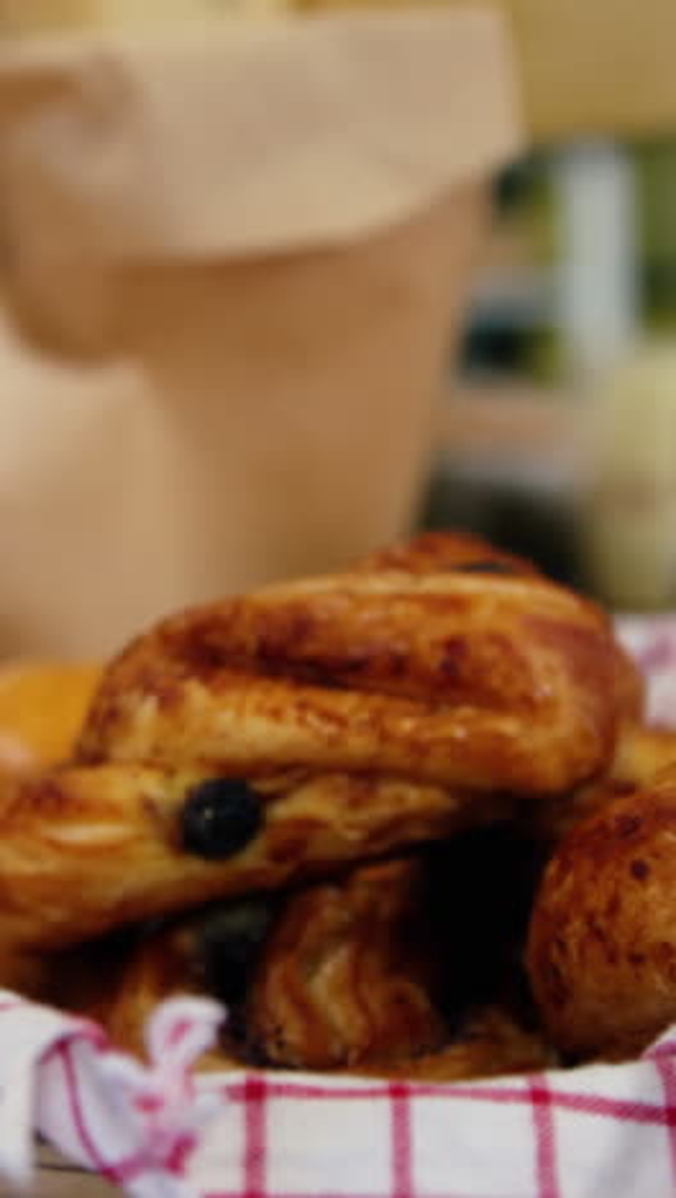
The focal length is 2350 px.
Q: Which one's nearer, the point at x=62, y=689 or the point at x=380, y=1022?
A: the point at x=380, y=1022
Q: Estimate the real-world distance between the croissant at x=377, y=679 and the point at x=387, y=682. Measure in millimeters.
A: 2 mm
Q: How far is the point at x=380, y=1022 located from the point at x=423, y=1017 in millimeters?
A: 10 mm
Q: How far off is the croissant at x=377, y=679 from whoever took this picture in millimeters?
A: 468 mm
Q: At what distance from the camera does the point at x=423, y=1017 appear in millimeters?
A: 461 mm
